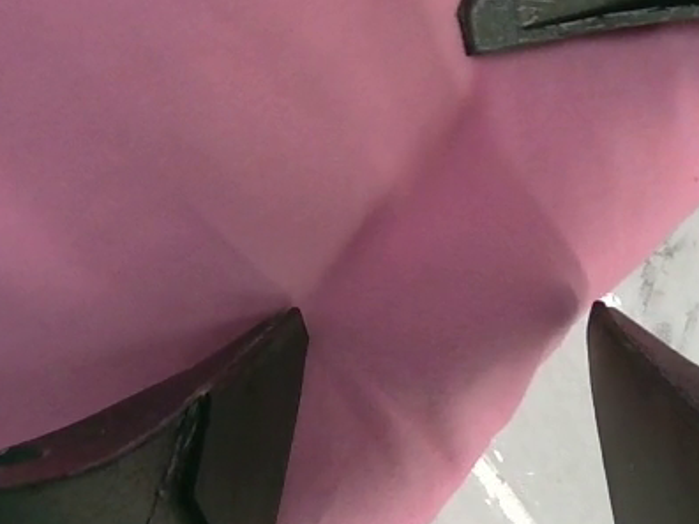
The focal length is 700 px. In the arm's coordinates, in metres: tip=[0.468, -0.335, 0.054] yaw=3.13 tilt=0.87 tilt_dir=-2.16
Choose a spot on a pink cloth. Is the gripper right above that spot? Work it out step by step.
Pink cloth: at (182, 104)
Spot straight below the gripper: (412, 311)
Offset right in the image: about -0.047 m
Offset up in the image: about 0.046 m
Image right, in the arm's axes = (cos(yaw), sin(yaw)) = (cos(3.13), sin(3.13)) = (-1.000, 0.012)
Image up, in the arm's axes = (-sin(yaw), cos(yaw)) = (-0.012, -1.000)
Move = offset right * image right + offset up * image up = -0.047 * (-1.000, 0.012) + 0.046 * (-0.012, -1.000) = (0.046, -0.047) m
Goal = tip + move = (0.468, -0.335) + (0.046, -0.047) = (0.514, -0.382) m
Length of the move = sqrt(0.046^2 + (-0.047)^2) = 0.066 m
Lined up (within 0.02 m)? 0.066 >= 0.02, so no
